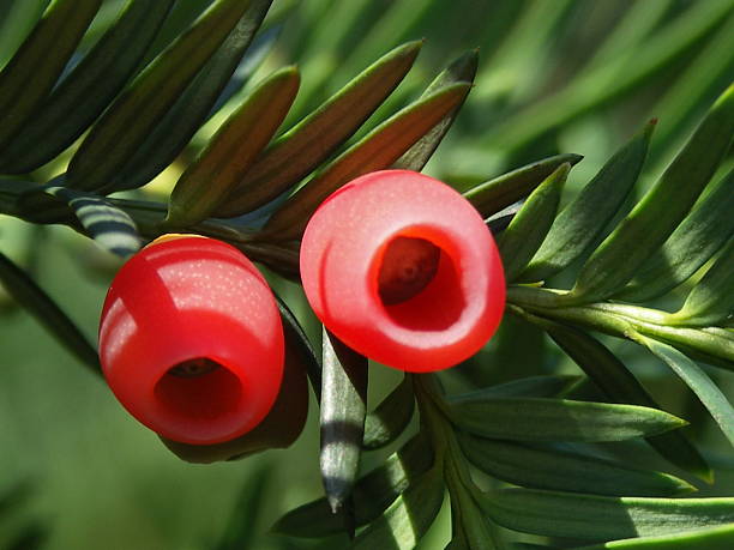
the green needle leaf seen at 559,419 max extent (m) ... 0.013
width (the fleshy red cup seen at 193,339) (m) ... 0.009
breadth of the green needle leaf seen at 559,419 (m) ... 0.002
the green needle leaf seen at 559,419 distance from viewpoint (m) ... 0.083
